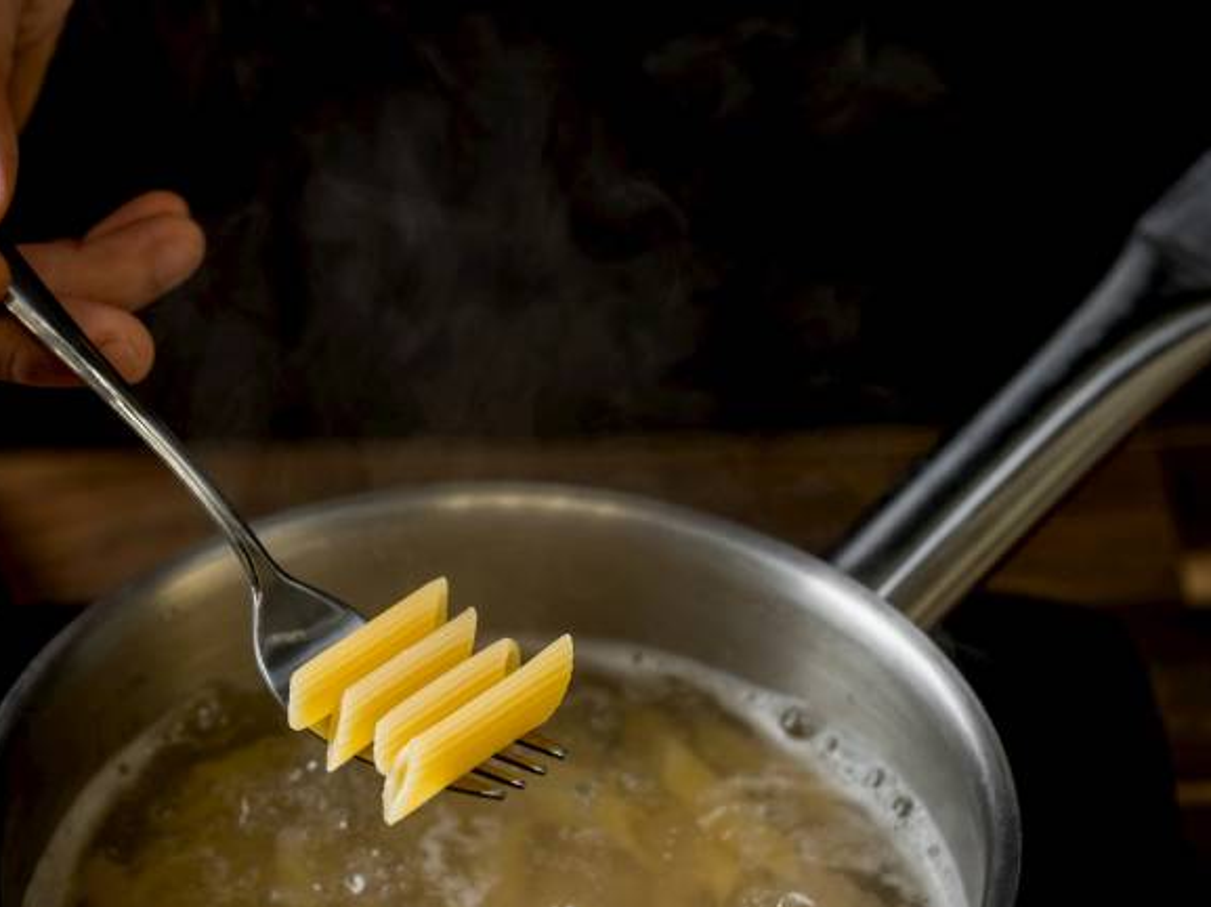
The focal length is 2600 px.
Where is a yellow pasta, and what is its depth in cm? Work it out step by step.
Location: (477, 731)
Edge pixels: (383, 805), (571, 656)
Size in the image = sqrt((571 - 383)^2 + (805 - 656)^2) = 240 px
Actual size ≈ 4.3 cm
Distance from the camera = focal length * actual size / size in the image = 2600 * 4.3 / 240 = 46.6 cm
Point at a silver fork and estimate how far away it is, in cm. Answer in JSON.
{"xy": [40, 311], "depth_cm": 50.3}
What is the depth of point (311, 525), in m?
0.529
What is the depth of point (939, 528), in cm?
51.1
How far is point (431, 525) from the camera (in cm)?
53.4
